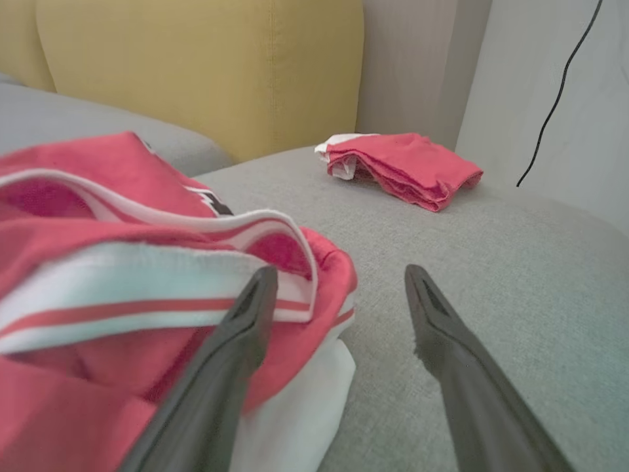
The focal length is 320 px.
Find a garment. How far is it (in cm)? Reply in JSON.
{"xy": [419, 171], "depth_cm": 32.3}
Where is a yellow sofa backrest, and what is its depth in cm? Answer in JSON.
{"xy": [238, 69], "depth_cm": 56.4}
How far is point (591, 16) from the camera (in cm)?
66.7
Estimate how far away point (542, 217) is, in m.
0.346
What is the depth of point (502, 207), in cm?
35.0
